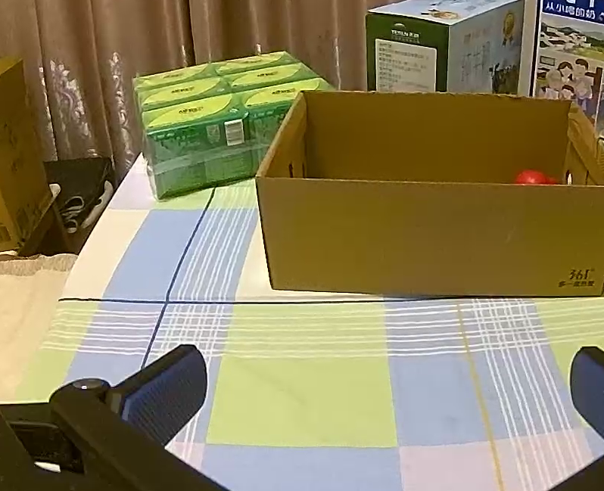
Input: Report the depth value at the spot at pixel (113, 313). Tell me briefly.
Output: About 55.5 centimetres from the camera.
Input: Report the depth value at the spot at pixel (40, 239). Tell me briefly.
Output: About 135.4 centimetres from the camera.
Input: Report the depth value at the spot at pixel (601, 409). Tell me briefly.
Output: About 11.2 centimetres from the camera.
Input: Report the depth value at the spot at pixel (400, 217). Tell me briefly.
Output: About 48.9 centimetres from the camera.
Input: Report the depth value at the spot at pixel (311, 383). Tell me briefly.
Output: About 46.3 centimetres from the camera.
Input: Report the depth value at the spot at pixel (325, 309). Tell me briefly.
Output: About 53.9 centimetres from the camera.
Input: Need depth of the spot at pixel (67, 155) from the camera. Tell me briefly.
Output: Roughly 190.1 centimetres.
